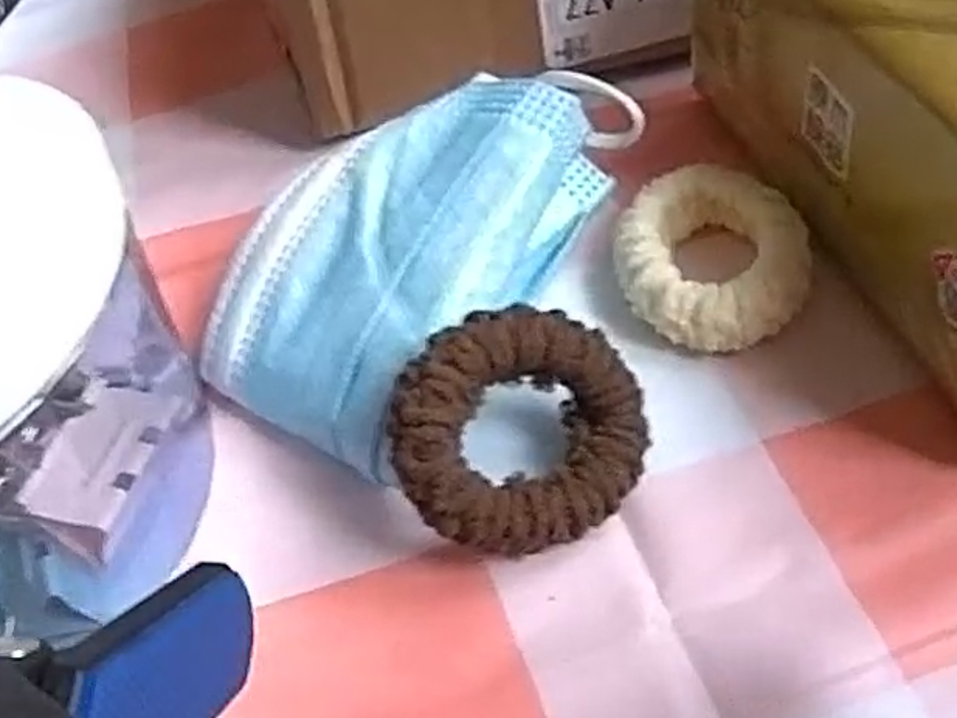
Project the centers of the cream scrunchie at column 731, row 315 and the brown hair scrunchie at column 515, row 343 onto the image's horizontal axis. Which end of the resulting interval, right or left, comes from the brown hair scrunchie at column 515, row 343?
(A) left
(B) right
A
Setting something down next to the brown hair scrunchie at column 515, row 343 but not between the cream scrunchie at column 731, row 315 and the brown hair scrunchie at column 515, row 343, which side of the brown hair scrunchie at column 515, row 343 should it go, right or left?
(A) left
(B) right
A
